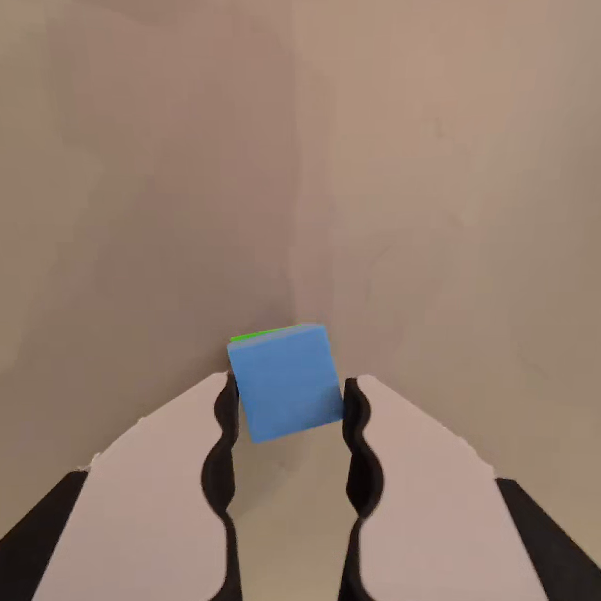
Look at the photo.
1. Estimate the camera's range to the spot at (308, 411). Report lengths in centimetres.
13.0 centimetres
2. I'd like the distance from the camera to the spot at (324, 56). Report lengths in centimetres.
22.3 centimetres
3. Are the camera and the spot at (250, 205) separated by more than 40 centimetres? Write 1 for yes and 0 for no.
0
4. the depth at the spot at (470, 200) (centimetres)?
22.6 centimetres
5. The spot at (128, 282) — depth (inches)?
8.1 inches
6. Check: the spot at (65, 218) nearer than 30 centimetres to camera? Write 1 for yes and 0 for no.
1
